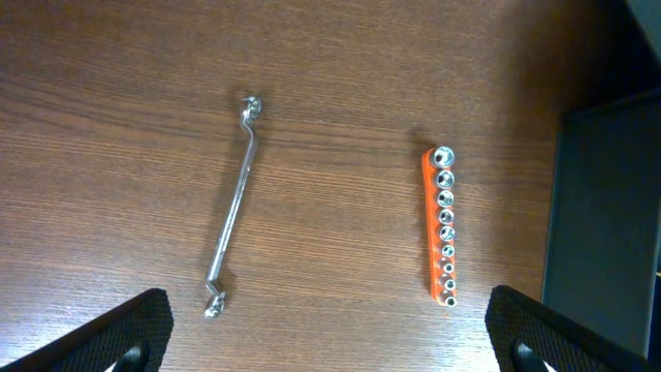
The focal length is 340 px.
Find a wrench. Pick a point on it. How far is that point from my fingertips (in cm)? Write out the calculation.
Where the fingertips would meet: pixel (327, 305), depth ≈ 9.5 cm
Wrench: pixel (253, 102), depth ≈ 24.6 cm
Ahead = object depth − fingertip depth = 24.6 − 9.5 = 15.1 cm
Right of the fingertips ≈ -5.6 cm
Down from the fingertips ≈ -9.5 cm
Distance = √(ahead² + right² + down²) = √(15.1² + (-5.6)² + (-9.5)²) = 18.7 cm
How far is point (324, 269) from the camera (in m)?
0.260
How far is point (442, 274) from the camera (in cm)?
25.5
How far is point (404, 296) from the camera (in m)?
0.265
